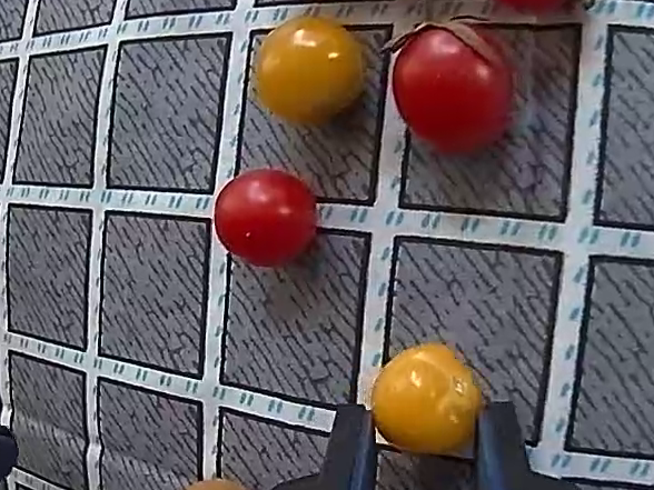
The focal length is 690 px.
> Suppose the photo fades out column by column, beginning on the right. Is the yellow tomato @ (x=427, y=397) gone before the middle of the picture?
Yes.
> Suppose a light puff of air blows the red tomato @ (x=267, y=221) slightly toward the camera's left. Do the red tomato @ (x=267, y=221) and the yellow tomato @ (x=427, y=397) end up closer together or further apart?
Further apart.
> If the robot collected items in top-down order as shown in the photo, which of the red tomato @ (x=267, y=221) or the yellow tomato @ (x=427, y=397) would be collected later?
The yellow tomato.
